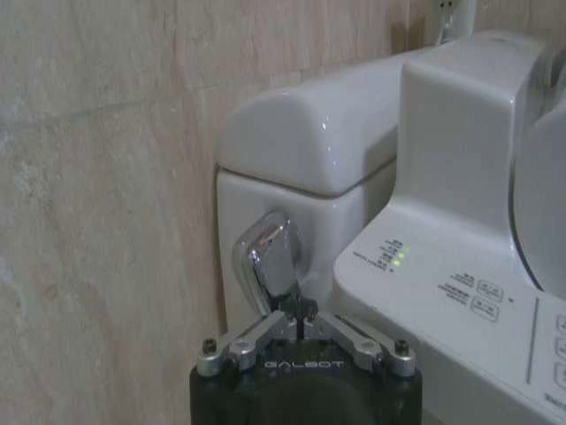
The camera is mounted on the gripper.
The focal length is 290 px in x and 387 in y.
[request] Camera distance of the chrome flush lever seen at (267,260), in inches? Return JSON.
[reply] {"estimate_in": 8.0}
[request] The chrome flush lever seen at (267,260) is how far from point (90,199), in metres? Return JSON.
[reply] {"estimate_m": 0.148}
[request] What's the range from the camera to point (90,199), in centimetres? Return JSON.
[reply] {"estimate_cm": 22.6}
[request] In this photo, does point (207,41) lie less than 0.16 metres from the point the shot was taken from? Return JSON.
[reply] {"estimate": false}
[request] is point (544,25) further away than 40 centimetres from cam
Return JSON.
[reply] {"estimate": true}
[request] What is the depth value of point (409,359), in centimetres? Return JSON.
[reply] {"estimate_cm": 11.7}
